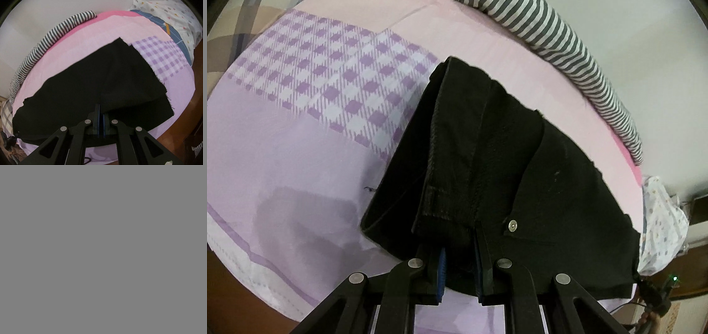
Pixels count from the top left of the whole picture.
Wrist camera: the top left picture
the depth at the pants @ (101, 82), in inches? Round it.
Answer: 7in
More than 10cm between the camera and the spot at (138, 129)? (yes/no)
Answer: No
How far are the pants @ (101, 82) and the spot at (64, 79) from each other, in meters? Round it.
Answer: 0.11m
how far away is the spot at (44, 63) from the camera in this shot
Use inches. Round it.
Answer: 12in
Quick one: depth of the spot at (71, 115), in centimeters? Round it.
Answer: 16cm
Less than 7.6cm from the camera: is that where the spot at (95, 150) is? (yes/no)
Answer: No
